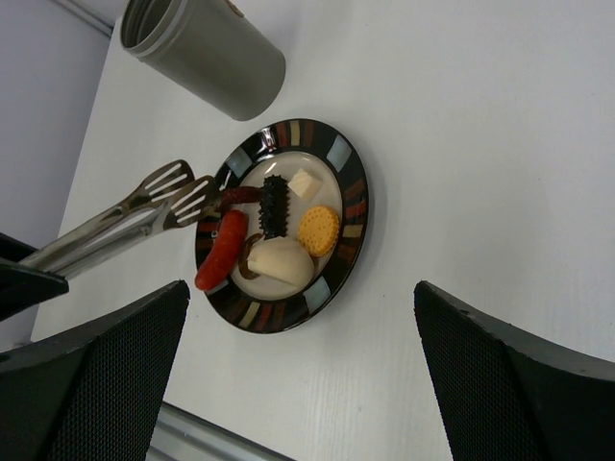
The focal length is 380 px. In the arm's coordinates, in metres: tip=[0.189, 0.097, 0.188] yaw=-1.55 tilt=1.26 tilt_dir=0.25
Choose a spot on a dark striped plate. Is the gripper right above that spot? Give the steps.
Dark striped plate: at (253, 314)
Where the gripper would land: (436, 320)
Error right in the image ≈ -0.174 m
Error up in the image ≈ 0.014 m
Image right, in the arm's axes = (cos(yaw), sin(yaw)) = (cos(-1.55), sin(-1.55)) = (0.021, -1.000)
Image up, in the arm's axes = (-sin(yaw), cos(yaw)) = (1.000, 0.021)
Move = error right × image right + error up × image up = -0.174 × (0.021, -1.000) + 0.014 × (1.000, 0.021) = (0.010, 0.174) m
Target = tip + move = (0.189, 0.097) + (0.010, 0.174) = (0.199, 0.271) m
Distance to move = √(0.010² + 0.174²) = 0.174 m
Lined up (within 0.02 m)? 0.174 ≥ 0.02, so no
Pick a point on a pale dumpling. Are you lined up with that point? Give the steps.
Pale dumpling: at (279, 258)
Where the gripper would land: (436, 320)
Error right in the image ≈ -0.110 m
Error up in the image ≈ 0.052 m
Image right, in the arm's axes = (cos(yaw), sin(yaw)) = (cos(-1.55), sin(-1.55)) = (0.021, -1.000)
Image up, in the arm's axes = (-sin(yaw), cos(yaw)) = (1.000, 0.021)
Move = error right × image right + error up × image up = -0.110 × (0.021, -1.000) + 0.052 × (1.000, 0.021) = (0.050, 0.111) m
Target = tip + move = (0.189, 0.097) + (0.050, 0.111) = (0.239, 0.208) m
Distance to move = √(0.050² + 0.111²) = 0.122 m
Lined up (within 0.02 m)? 0.122 ≥ 0.02, so no
